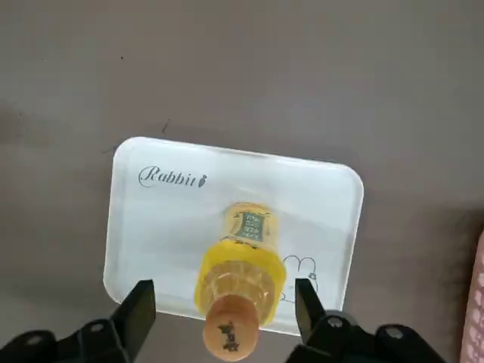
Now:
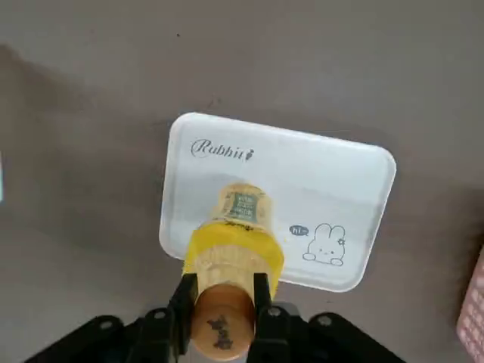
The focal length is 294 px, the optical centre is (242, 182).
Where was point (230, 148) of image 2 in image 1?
[181, 175]
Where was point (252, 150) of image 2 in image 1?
[205, 176]
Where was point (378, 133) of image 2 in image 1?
[340, 151]
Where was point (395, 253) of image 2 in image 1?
[374, 286]
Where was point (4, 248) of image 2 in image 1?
out of view
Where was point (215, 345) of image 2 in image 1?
moved
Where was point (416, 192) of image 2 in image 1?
[389, 214]
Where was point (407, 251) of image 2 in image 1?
[387, 283]
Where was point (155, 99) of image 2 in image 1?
[98, 124]
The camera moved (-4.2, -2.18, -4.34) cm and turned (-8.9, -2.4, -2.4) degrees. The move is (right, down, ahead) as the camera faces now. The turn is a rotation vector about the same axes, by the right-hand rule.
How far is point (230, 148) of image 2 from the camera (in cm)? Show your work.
Same point in image 1: (181, 175)
Lens distortion: small
With the camera's turn undone = (181, 175) rotated by (8.9, 2.4, 2.4) degrees = (194, 127)
Disparity in x = 194 − 230 = -36 px
Pixels from centre = 194 − 242 = -48 px
Depth = (focal length × move right − pixels from centre × move ahead) ÷ disparity = (294 × (-4.2) − (-48) × (-4.34)) ÷ (-36) = (-1234.8 − 208.32) ÷ (-36) = -1443.12 ÷ (-36) = 40.1 cm
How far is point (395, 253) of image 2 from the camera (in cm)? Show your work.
Same point in image 1: (374, 286)
Lens distortion: small
With the camera's turn undone = (374, 286) rotated by (8.9, 2.4, 2.4) degrees = (380, 244)
Disparity in x = 380 − 395 = -15 px
Pixels from centre = 380 − 242 = 138 px
Depth = (focal length × move right − pixels from centre × move ahead) ÷ disparity = (294 × (-4.2) − 138 × (-4.34)) ÷ (-15) = (-1234.8 − (-598.92)) ÷ (-15) = -635.88 ÷ (-15) = 42.4 cm
